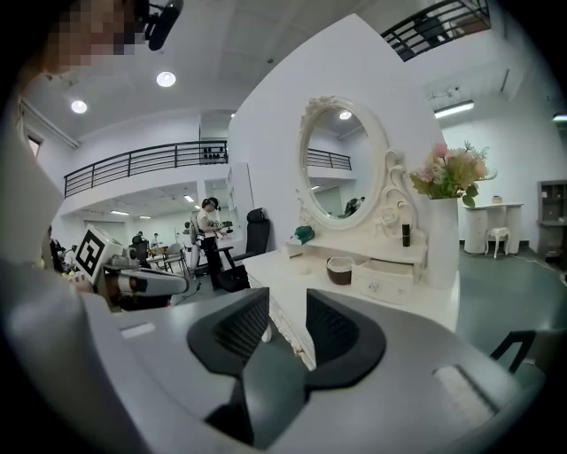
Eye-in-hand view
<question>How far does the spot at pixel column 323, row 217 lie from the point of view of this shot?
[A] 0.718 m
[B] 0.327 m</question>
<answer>[A] 0.718 m</answer>
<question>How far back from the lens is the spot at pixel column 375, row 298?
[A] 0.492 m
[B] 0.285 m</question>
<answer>[B] 0.285 m</answer>
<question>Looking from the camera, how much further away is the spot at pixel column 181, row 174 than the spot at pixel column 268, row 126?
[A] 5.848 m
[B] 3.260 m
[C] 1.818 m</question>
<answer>[C] 1.818 m</answer>
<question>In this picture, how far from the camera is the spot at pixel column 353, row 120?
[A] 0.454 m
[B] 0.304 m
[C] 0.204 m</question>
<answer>[A] 0.454 m</answer>
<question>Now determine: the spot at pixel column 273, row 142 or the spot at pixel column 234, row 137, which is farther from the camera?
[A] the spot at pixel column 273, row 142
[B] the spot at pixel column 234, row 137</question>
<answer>[B] the spot at pixel column 234, row 137</answer>
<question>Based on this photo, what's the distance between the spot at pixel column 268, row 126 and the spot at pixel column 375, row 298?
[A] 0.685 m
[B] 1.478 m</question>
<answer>[B] 1.478 m</answer>
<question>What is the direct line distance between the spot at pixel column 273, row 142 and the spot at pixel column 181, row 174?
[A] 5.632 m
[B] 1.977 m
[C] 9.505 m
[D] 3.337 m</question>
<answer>[D] 3.337 m</answer>
